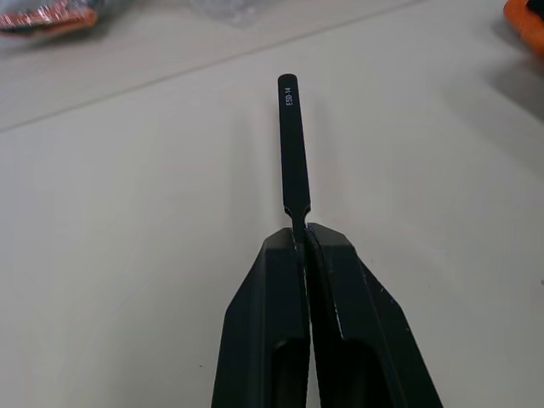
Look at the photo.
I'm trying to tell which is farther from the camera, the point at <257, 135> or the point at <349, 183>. The point at <257, 135>.
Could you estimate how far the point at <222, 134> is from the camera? 15.1 centimetres.
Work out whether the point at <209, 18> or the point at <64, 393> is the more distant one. The point at <209, 18>.
